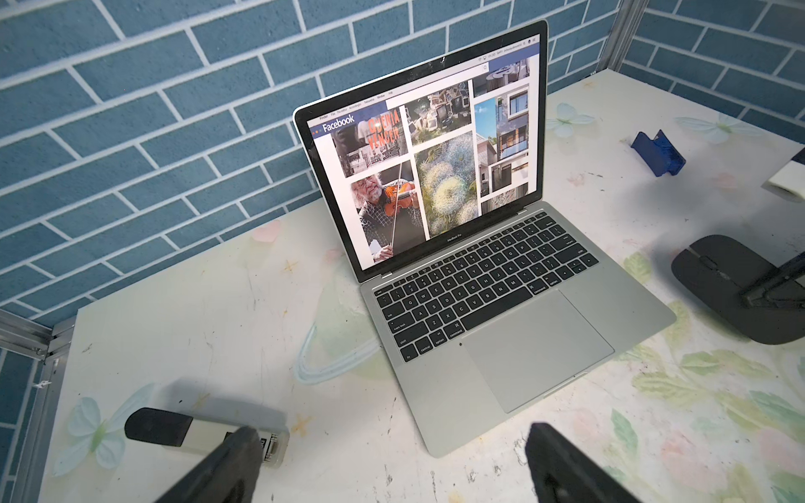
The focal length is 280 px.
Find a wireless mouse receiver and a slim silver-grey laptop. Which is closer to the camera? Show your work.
Wireless mouse receiver: at (156, 426), depth ≈ 27.6 cm
Slim silver-grey laptop: at (523, 348), depth ≈ 31.6 cm
Depths: 27.6 < 31.6
Closer: wireless mouse receiver
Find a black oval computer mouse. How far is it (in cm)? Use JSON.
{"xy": [715, 279], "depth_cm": 29.7}
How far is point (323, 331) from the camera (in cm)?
37.0
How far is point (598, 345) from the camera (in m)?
0.309
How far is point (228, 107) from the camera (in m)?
0.381
